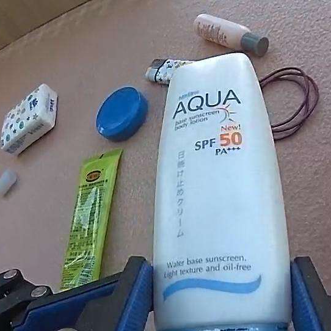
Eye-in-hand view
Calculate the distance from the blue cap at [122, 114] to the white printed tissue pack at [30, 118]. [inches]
5.0 inches

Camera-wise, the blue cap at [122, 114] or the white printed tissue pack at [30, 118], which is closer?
the blue cap

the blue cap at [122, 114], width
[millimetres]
50 millimetres

